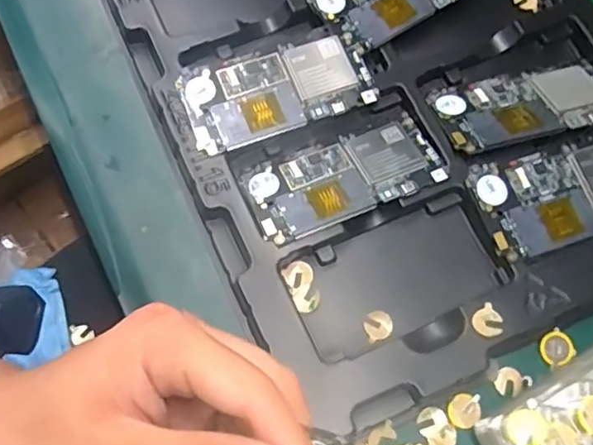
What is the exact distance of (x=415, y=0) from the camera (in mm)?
443

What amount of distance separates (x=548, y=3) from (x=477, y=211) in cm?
19.6

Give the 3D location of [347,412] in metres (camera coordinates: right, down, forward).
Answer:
(0.029, 0.108, 0.338)

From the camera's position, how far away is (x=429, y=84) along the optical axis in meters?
0.425

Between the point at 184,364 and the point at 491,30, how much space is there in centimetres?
34.9

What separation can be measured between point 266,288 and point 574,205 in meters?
0.206

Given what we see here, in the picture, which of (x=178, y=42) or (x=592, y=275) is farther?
(x=178, y=42)

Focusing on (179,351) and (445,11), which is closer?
(179,351)

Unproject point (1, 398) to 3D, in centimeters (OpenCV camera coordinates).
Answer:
(-11.7, 7.0, 23.3)

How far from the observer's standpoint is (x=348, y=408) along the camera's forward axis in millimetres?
338

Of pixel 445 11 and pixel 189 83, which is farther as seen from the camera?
pixel 445 11

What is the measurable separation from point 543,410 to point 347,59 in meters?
0.254

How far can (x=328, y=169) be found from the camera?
1.308 ft

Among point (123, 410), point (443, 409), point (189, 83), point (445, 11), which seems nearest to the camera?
point (123, 410)

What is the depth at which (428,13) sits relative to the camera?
1.447 feet

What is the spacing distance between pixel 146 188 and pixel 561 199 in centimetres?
27.3

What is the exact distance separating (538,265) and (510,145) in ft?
0.268

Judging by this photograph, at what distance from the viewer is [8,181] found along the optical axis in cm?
91.0

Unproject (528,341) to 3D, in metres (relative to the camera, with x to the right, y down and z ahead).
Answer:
(0.144, 0.074, 0.373)

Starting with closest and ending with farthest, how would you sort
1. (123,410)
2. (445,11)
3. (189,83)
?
(123,410) < (189,83) < (445,11)

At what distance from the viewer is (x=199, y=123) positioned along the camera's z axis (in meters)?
0.398

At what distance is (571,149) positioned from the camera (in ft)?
1.336

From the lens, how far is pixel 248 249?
372mm
